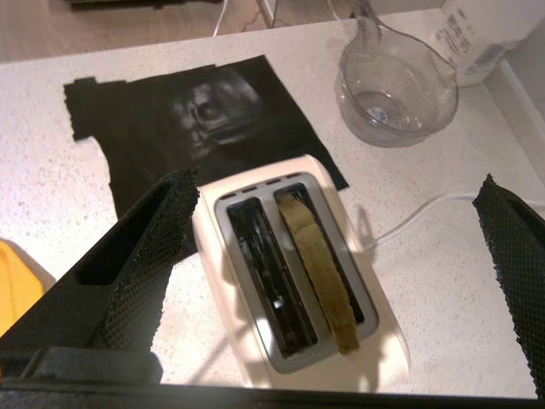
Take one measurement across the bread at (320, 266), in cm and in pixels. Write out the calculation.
Real size ≈ 11.7 cm
Edge pixels: (290, 195), (355, 349)
Size in pixels = sqrt((355 - 290)^2 + (349 - 195)^2) = 167 px
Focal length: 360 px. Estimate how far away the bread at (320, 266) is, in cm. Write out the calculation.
Depth = focal length * real size / size in pixels = 360 * 11.7 / 167 = 25.2 cm
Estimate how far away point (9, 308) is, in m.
0.397
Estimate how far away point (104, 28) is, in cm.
146.1
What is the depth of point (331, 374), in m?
0.268
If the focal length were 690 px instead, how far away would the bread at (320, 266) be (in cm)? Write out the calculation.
Depth = focal length * real size / size in pixels = 690 * 11.7 / 167 = 48.3 cm
